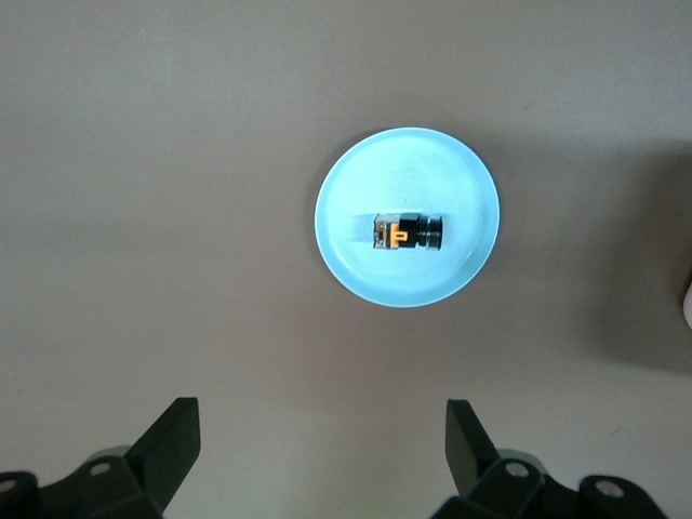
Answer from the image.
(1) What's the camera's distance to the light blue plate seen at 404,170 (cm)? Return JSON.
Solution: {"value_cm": 42.2}
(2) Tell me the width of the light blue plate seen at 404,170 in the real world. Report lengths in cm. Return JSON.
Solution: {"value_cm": 18.5}
